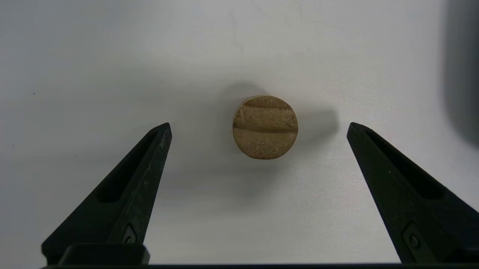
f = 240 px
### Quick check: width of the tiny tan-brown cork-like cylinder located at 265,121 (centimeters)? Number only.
3.2

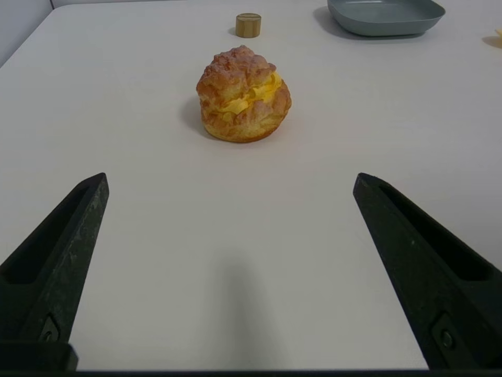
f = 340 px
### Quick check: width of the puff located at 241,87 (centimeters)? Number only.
7.0

